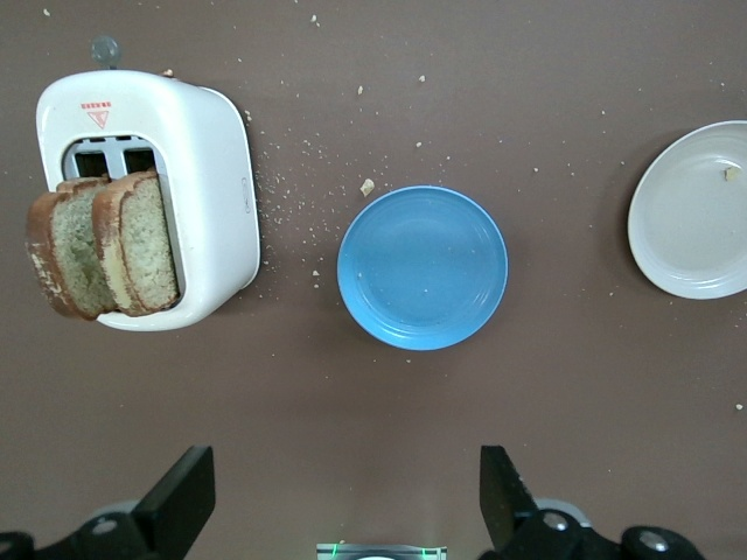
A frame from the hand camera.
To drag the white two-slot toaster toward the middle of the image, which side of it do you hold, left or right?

right

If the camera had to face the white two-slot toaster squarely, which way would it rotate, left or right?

left

